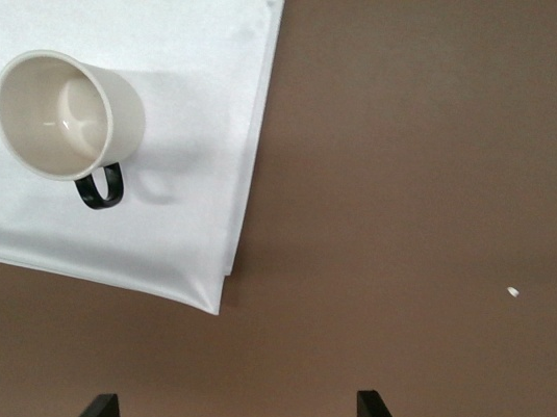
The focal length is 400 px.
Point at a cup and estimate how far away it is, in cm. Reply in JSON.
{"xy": [70, 119], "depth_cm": 39.1}
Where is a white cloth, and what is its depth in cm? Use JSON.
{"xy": [195, 57], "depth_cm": 36.2}
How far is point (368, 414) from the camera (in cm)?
13.1
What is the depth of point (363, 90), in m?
0.363
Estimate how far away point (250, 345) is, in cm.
45.1
